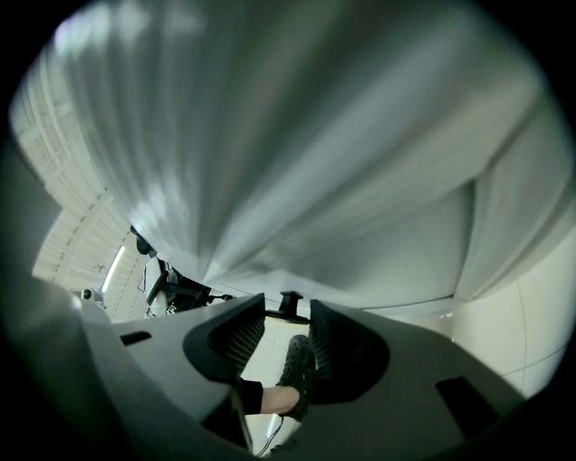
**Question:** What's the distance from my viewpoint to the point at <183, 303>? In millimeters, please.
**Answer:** Roughly 687 millimeters

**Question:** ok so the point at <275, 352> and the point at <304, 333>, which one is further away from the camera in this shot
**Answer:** The point at <275, 352>

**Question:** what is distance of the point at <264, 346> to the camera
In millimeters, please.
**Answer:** Roughly 611 millimeters

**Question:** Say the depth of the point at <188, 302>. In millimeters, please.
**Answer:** Roughly 707 millimeters

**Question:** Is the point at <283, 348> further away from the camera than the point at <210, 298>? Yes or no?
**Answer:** No

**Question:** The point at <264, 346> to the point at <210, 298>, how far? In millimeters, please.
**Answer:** Roughly 600 millimeters

